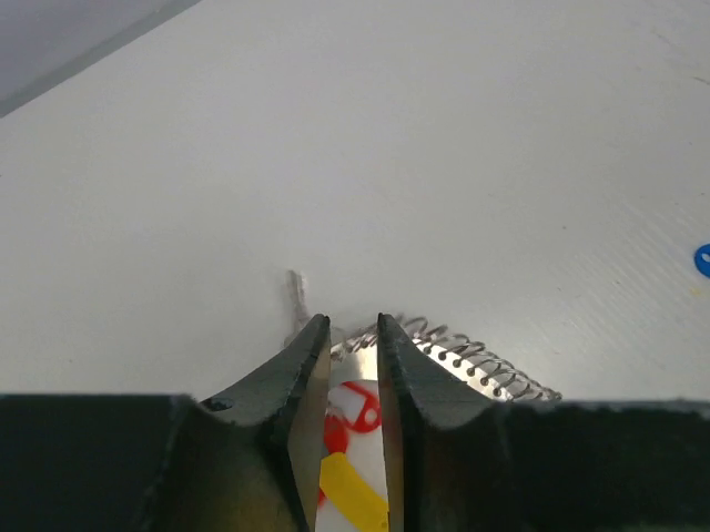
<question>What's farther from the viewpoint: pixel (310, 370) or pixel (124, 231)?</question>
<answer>pixel (124, 231)</answer>
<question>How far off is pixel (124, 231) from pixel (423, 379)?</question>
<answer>0.239m</answer>
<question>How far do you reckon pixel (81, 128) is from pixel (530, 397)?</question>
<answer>0.326m</answer>
